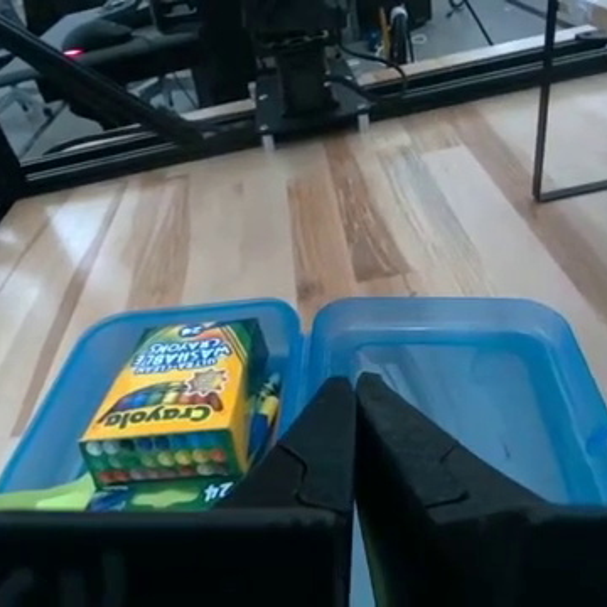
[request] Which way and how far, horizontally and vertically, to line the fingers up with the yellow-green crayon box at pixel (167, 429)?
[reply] Just 66 mm to the left and 77 mm down.
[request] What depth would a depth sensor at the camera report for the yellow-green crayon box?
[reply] Looks like 237 mm.
